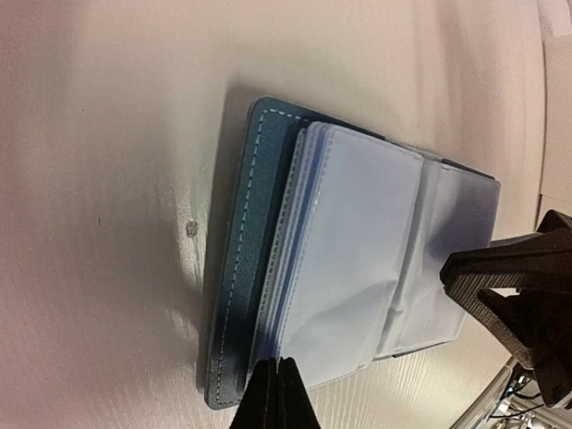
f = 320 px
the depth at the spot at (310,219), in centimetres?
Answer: 9.5 centimetres.
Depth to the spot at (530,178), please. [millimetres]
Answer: Its depth is about 254 millimetres.
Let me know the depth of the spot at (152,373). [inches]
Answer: Looks like 3.4 inches.
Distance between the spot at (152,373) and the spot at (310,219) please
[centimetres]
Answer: Straight line: 7.2 centimetres.
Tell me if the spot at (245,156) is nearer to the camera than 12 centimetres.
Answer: yes
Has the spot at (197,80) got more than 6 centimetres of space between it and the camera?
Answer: yes
